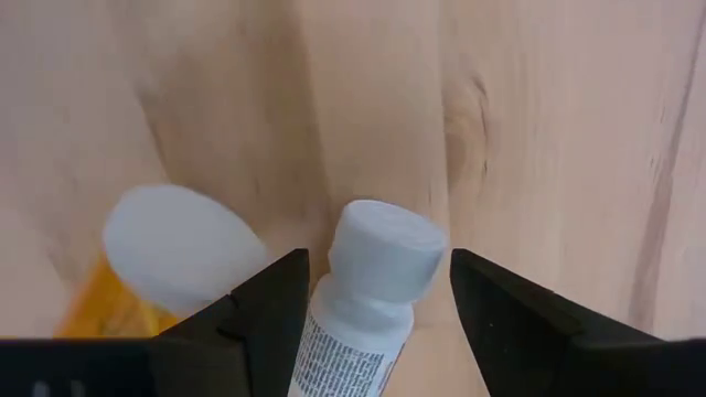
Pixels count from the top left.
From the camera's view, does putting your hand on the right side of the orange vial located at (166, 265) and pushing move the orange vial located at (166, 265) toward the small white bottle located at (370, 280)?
no
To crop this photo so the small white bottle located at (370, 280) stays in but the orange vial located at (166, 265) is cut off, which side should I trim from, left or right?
left
